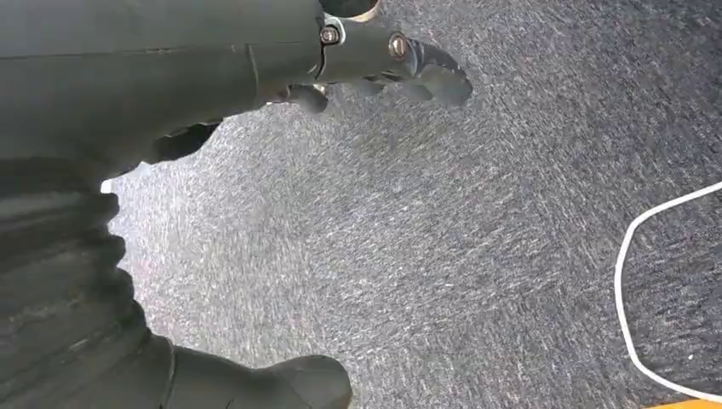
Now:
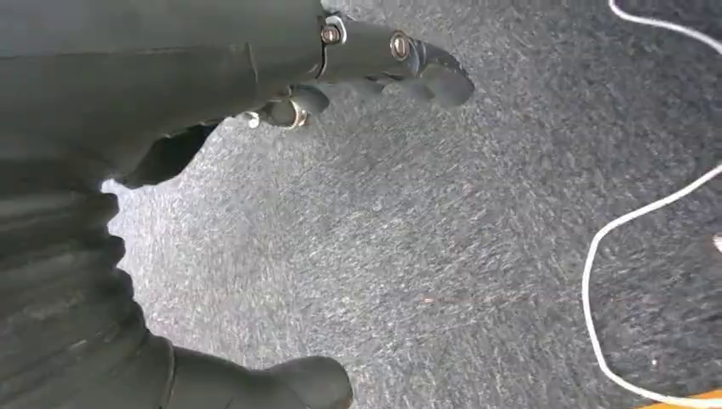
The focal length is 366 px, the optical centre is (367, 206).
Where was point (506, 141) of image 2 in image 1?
[536, 122]
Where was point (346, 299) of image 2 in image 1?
[363, 281]
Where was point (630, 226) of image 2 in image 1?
[670, 213]
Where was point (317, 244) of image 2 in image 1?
[334, 224]
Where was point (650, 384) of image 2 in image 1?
[685, 380]
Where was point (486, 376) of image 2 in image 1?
[507, 363]
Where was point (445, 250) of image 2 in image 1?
[468, 234]
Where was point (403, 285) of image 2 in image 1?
[422, 269]
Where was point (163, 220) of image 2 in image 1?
[178, 197]
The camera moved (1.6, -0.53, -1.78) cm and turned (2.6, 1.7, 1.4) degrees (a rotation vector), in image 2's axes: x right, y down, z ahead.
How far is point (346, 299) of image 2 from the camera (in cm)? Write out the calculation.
In image 1: (363, 281)
Lens distortion: small
With the camera's turn undone = (363, 281) rotated by (-2.6, -1.7, -1.4) degrees = (354, 299)
Disparity in x = 354 - 346 = 8 px, too small to triangulate
Depth ≈ 68.4 cm
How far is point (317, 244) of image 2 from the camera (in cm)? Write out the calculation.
In image 1: (334, 224)
Lens distortion: small
With the camera's turn undone = (334, 224) rotated by (-2.6, -1.7, -1.4) degrees = (324, 242)
Disparity in x = 324 - 317 = 7 px, too small to triangulate
Depth ≈ 75.0 cm
